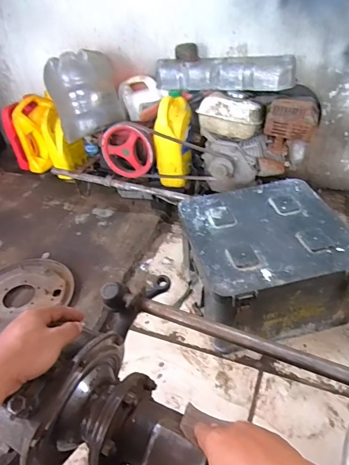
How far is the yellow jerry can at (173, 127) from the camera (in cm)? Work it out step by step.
Endpoints: (172, 96), (171, 188)
Physical span ~ 31.2 cm
Span in pixels = sqrt((172 - 171)**2 + (188 - 96)**2) = 92 px
Focal length ~ 350 px
Depth = focal length * physical span / span in pixels = 350 * 31.2 / 92 = 118.7 cm
